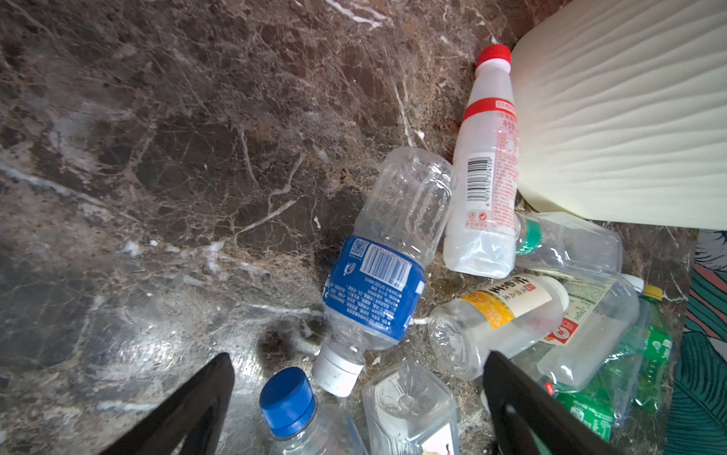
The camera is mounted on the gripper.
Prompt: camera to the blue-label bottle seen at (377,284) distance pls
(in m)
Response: 0.156 metres.

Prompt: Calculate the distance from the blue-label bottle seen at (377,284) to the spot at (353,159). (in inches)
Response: 4.0 inches.

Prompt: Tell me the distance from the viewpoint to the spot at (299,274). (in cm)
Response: 19.4 centimetres.

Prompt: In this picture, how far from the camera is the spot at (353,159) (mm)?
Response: 212 millimetres.

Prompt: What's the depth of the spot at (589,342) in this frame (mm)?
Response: 260 millimetres.

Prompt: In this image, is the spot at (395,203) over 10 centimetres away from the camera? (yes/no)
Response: Yes.

